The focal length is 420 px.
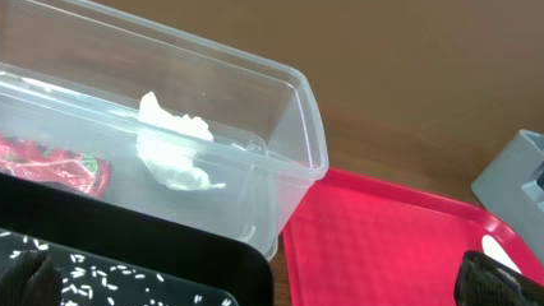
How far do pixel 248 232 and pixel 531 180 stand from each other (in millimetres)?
389

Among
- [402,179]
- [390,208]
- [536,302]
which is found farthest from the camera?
[402,179]

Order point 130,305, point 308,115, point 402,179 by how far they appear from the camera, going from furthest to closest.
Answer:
point 402,179 → point 308,115 → point 130,305

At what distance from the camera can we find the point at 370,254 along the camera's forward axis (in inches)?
15.54

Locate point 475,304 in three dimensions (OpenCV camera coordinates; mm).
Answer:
(43, 32, 90)

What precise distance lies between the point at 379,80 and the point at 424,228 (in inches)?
10.11

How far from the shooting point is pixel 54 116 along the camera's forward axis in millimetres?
248

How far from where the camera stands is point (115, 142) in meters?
0.262

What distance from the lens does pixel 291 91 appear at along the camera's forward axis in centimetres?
41.5

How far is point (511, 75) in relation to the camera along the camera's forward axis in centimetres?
63.8

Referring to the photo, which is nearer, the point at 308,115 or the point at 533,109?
the point at 308,115

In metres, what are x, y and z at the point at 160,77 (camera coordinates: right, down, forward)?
(-0.115, -0.078, 0.418)

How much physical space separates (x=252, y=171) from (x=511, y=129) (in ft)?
1.931

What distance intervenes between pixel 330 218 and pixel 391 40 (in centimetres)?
31.2

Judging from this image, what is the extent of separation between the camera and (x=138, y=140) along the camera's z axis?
0.848 ft

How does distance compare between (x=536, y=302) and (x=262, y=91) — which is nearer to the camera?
(x=536, y=302)

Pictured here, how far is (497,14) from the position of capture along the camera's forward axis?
0.583 meters

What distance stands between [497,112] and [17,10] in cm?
67.7

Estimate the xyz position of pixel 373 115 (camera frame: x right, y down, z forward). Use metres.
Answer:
(0.161, -0.061, 0.663)

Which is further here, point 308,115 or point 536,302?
point 308,115

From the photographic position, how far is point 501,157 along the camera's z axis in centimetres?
56.3

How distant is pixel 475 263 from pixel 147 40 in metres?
0.374

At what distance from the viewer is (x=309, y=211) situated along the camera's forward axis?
0.415 meters
